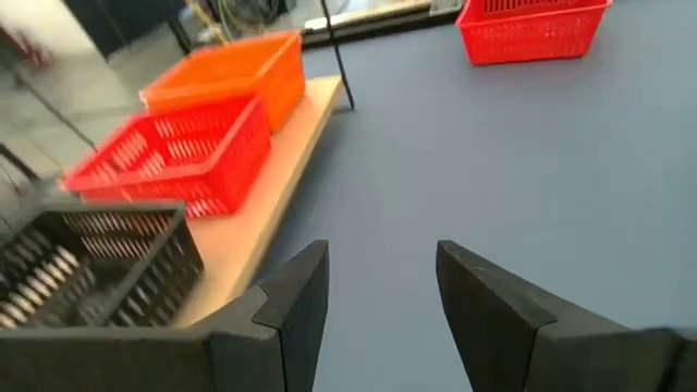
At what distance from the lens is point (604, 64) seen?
371 mm

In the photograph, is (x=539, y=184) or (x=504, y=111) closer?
(x=539, y=184)

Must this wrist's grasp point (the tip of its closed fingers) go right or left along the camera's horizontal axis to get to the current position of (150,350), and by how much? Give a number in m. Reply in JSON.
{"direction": "left", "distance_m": 0.030}

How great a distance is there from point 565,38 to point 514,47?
0.051m

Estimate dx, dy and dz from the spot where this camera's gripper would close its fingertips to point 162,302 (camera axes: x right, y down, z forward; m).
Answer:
(-0.125, 0.043, 0.103)

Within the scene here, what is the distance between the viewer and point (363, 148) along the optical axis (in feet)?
1.245

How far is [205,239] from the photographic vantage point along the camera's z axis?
0.888 feet

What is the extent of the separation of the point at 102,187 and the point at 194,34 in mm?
4428

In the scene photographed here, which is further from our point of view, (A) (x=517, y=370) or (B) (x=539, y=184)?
(B) (x=539, y=184)

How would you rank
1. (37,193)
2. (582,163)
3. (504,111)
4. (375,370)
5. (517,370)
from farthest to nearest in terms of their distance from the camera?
(37,193), (504,111), (582,163), (375,370), (517,370)

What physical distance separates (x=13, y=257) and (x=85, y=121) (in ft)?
12.639

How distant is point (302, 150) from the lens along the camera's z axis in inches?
13.02

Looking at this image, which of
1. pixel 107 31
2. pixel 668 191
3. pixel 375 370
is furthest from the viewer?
pixel 107 31

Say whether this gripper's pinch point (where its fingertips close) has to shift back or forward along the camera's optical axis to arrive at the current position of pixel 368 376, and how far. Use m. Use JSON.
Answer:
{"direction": "forward", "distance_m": 0.095}

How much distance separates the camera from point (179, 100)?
0.339m

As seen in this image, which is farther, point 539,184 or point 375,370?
point 539,184

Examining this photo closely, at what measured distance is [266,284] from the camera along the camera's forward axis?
77mm

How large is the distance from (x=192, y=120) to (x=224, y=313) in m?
0.329

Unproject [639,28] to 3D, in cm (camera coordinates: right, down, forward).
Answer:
(33.3, -19.7, 40.2)

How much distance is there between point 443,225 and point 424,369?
11.1 centimetres

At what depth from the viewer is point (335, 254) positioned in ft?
0.924

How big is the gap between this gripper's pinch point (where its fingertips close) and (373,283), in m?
0.148

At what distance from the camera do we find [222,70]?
42.0cm

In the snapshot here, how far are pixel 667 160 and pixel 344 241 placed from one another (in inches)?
9.91

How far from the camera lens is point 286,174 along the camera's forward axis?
12.14 inches

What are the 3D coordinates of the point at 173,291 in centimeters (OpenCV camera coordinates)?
(-11.2, 5.8, 22.0)

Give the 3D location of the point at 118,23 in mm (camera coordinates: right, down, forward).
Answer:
(-2749, -2078, 4110)
